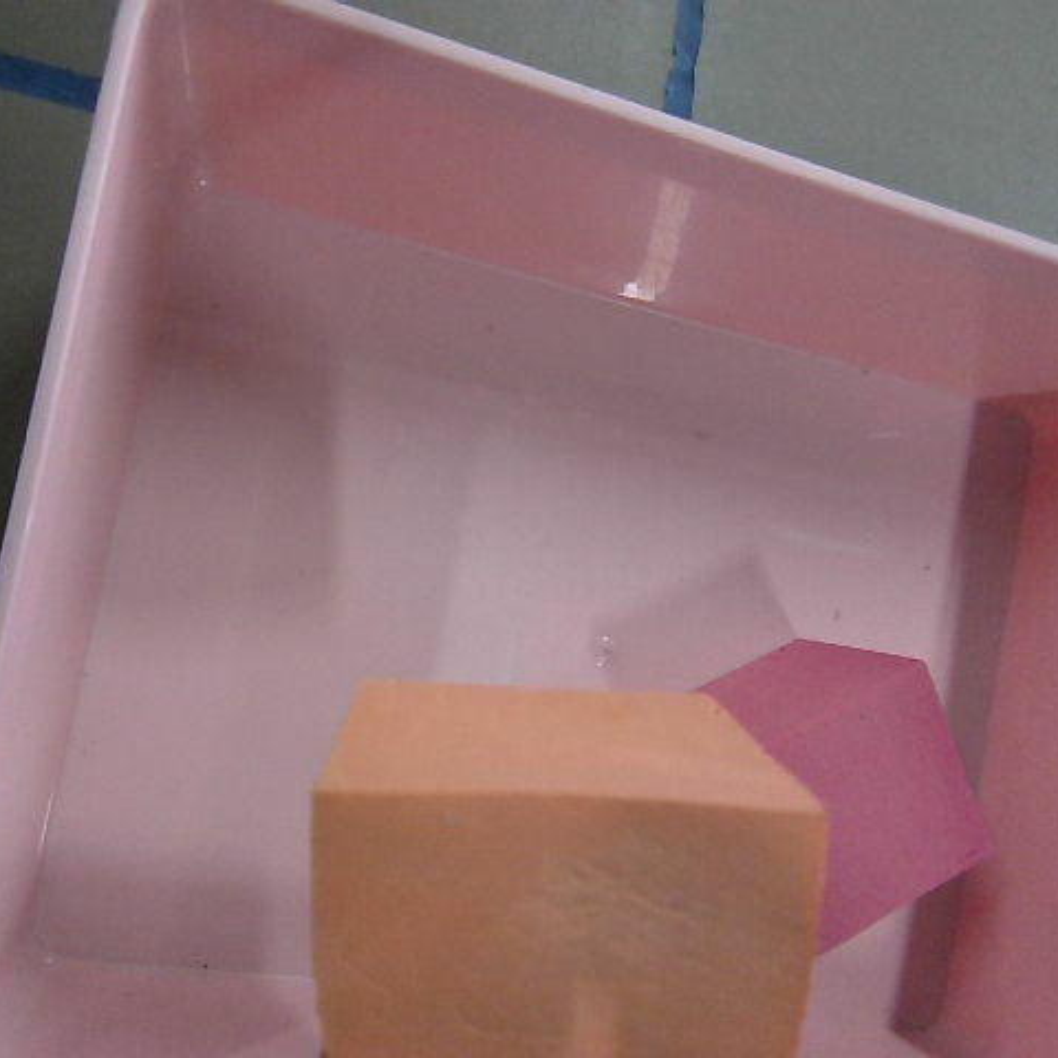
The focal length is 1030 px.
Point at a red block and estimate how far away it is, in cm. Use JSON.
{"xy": [851, 717], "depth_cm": 27.8}
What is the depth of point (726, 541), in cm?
33.7
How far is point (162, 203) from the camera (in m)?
0.262
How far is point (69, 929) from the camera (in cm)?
28.3
